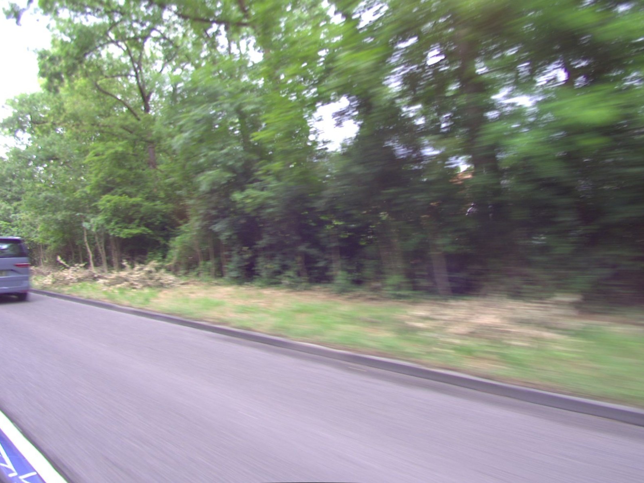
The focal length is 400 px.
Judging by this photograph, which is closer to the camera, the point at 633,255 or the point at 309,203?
the point at 633,255

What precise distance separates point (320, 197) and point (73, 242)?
1849cm

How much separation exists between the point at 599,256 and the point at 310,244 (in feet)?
27.7

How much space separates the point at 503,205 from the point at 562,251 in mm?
1452

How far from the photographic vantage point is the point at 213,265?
45.2 ft

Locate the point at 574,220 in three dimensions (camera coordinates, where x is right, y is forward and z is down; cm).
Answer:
(394, 636, -32)

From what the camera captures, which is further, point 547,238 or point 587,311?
point 547,238

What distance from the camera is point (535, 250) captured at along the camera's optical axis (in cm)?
745

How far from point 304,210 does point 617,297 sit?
25.1 feet

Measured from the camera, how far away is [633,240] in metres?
6.85

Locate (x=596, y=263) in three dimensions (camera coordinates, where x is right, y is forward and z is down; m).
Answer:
(4.14, 6.15, 0.33)

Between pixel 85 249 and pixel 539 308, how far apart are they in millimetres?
20003

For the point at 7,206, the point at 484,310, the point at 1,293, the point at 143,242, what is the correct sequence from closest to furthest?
the point at 484,310 → the point at 1,293 → the point at 143,242 → the point at 7,206

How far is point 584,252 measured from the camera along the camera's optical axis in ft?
21.0

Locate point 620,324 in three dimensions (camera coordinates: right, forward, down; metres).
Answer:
(3.89, 5.31, 1.04)

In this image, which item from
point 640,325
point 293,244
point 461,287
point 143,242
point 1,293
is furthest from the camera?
point 143,242

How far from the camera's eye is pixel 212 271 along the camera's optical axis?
14.1 metres

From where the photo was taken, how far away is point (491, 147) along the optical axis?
7.23 metres

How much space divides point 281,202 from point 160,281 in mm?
4556

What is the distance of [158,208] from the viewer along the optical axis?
1723 centimetres

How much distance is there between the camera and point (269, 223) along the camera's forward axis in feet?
38.1

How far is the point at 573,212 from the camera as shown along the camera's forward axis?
263 inches
